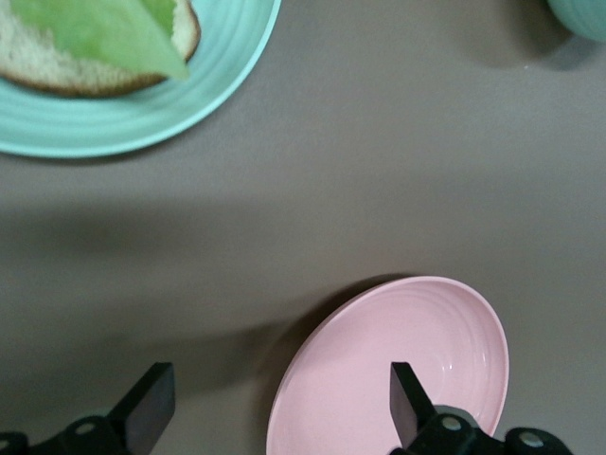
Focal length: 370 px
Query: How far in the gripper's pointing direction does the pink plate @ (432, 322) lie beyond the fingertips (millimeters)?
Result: About 109 mm
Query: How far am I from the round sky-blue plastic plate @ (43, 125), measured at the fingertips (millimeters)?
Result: About 150 mm
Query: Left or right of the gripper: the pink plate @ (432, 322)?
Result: Right
